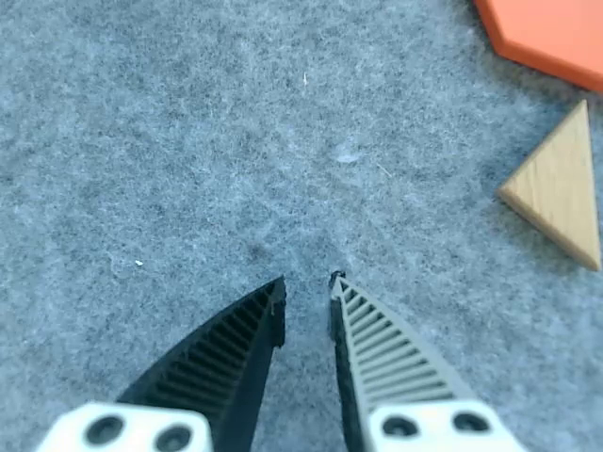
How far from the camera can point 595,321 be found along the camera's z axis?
0.123 meters

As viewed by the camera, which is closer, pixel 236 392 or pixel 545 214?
pixel 236 392

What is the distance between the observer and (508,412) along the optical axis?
124mm

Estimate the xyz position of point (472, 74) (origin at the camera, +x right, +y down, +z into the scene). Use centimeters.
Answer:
(5.5, -4.9, 13.6)

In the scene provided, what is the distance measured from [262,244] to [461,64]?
0.282ft

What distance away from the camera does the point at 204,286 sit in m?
0.141

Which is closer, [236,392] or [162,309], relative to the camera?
[236,392]

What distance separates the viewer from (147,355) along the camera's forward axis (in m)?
0.142

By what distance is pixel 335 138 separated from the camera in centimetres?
13.9

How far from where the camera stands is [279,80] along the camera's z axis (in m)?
0.145

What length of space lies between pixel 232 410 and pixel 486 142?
0.351 feet

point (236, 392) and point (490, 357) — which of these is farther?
point (490, 357)

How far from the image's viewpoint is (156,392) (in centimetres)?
8.1

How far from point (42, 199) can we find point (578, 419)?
18.7cm

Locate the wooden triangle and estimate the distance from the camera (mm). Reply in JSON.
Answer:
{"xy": [561, 198], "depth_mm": 120}

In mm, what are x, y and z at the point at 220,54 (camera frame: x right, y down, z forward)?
(-27, -61, 149)

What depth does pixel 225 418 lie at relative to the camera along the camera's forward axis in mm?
80

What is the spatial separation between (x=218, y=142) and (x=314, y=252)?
0.165ft
